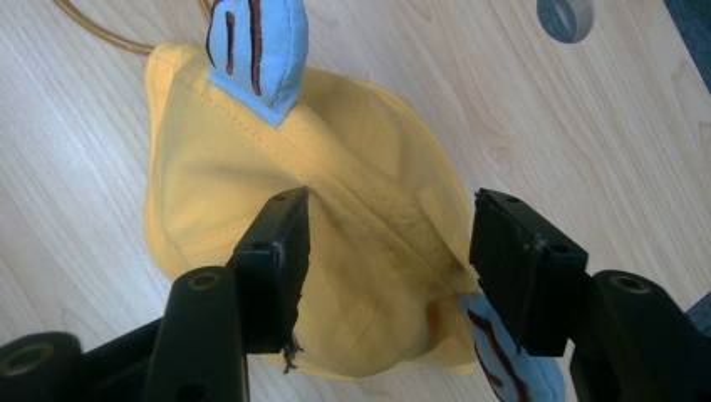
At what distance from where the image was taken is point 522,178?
0.261m

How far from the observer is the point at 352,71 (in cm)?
24.0

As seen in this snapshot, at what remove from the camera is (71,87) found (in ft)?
0.681

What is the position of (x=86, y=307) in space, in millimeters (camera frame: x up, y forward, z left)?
(-61, 206, 153)

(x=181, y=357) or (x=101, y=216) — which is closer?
(x=181, y=357)

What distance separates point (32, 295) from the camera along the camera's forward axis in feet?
0.660

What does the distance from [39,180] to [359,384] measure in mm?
224

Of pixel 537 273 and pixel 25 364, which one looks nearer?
pixel 25 364

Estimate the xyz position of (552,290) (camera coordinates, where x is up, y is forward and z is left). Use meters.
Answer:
(-0.018, 0.073, -0.040)

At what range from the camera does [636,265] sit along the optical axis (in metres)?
0.277

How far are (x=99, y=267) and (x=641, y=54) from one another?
409mm

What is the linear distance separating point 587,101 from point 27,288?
385 millimetres

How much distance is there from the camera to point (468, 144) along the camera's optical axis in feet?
0.833

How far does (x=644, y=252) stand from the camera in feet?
0.916

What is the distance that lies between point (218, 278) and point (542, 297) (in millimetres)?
64

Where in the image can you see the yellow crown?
(352, 252)

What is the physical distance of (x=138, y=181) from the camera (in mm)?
213

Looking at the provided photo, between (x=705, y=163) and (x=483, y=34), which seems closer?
(x=483, y=34)
